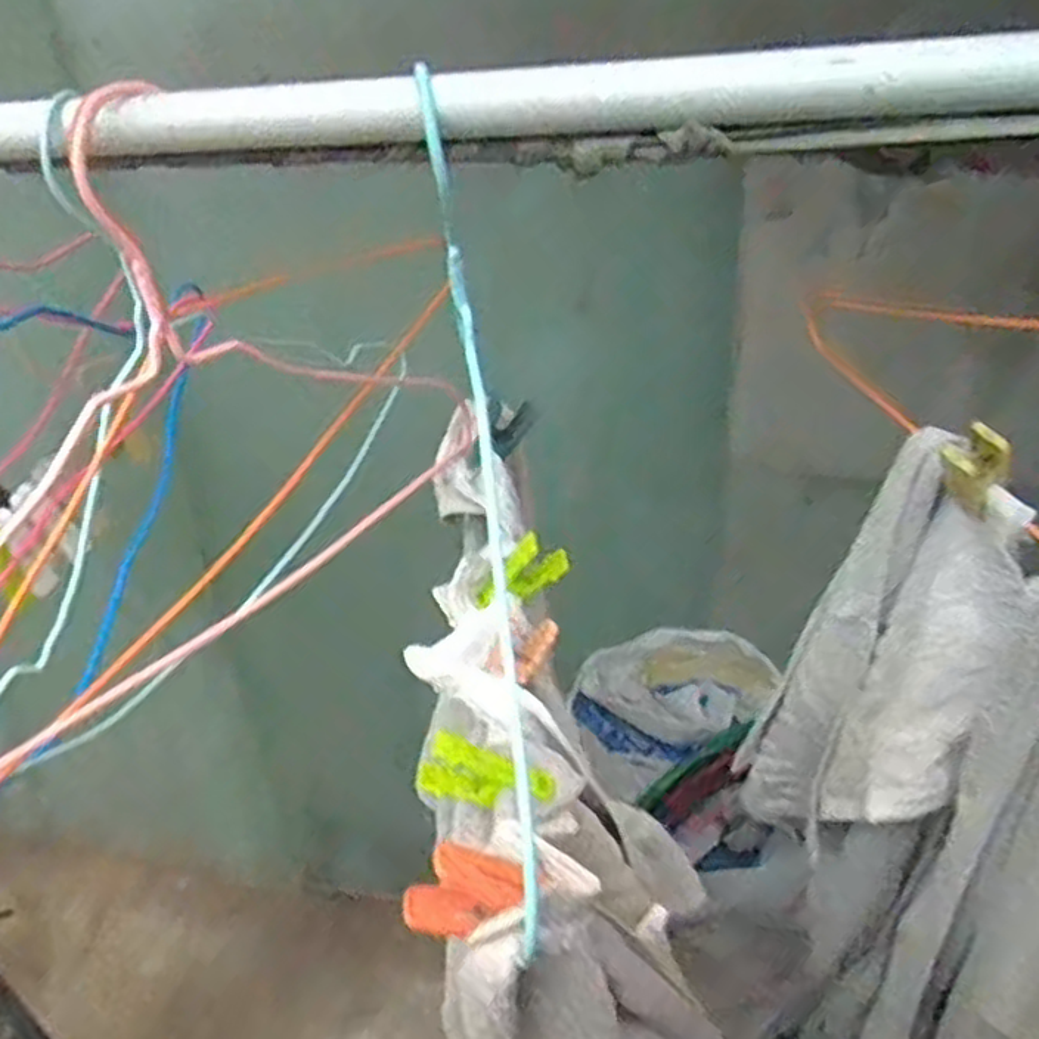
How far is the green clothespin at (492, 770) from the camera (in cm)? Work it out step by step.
Opposite edges: (424, 750), (549, 802)
Physical span ≈ 6.1 cm
Span in pixels = √((549 - 424)² + (802 - 750)²) = 135 px
Focal length ≈ 920 px
Depth = focal length · physical span / span in pixels = 920 · 6.1 / 135 = 41.6 cm
